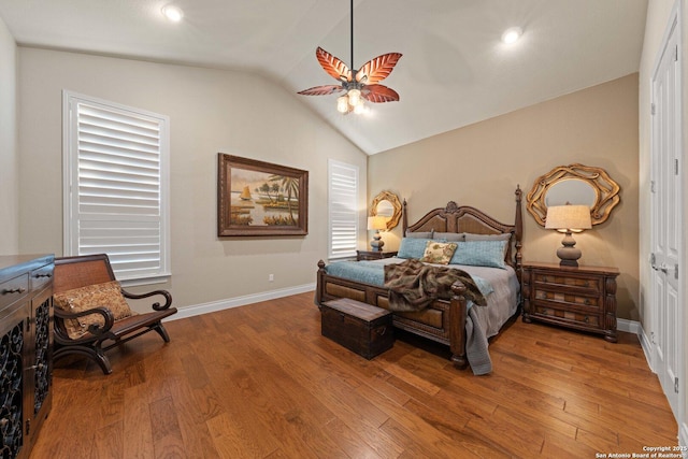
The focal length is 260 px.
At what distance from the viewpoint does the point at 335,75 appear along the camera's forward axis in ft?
7.82

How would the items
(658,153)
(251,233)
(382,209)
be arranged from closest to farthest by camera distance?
1. (658,153)
2. (251,233)
3. (382,209)

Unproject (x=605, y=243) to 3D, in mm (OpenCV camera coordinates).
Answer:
(3035, 162, 3018)

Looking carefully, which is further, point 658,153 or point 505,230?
point 505,230

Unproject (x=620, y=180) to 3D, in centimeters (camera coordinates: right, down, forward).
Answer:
(311, -56, 293)

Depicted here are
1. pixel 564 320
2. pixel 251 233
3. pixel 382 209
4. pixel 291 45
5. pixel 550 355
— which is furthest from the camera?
pixel 382 209

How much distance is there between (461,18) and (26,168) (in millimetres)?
4534

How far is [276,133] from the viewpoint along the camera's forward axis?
14.0 feet

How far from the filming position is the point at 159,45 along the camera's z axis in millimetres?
2852

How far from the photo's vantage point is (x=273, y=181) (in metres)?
4.18

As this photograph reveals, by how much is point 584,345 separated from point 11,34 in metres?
5.99

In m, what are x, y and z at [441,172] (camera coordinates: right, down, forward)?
(1.68, -0.98, 4.48)

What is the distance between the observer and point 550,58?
9.52 feet

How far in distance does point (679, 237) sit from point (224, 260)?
4273mm

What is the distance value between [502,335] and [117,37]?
16.3 feet

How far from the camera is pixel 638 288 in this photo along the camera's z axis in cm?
283

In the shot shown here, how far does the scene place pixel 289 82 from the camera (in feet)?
13.6

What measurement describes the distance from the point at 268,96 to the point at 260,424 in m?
4.25

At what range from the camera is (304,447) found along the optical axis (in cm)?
139

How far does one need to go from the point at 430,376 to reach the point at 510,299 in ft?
5.13

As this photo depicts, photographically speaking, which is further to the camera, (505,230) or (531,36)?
(505,230)

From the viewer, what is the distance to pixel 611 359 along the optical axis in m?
2.25

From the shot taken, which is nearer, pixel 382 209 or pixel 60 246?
pixel 60 246
